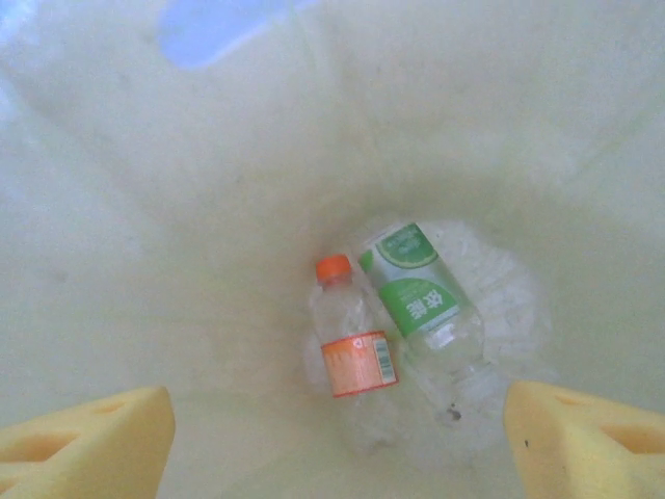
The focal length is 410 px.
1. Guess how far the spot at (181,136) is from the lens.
16.7 cm
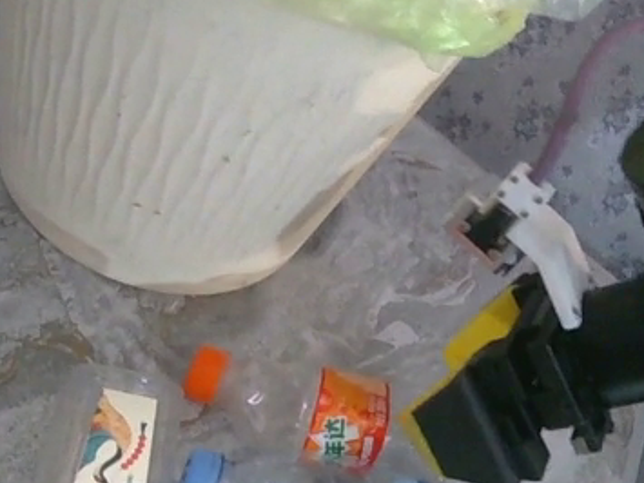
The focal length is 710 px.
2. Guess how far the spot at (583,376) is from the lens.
31.6 cm
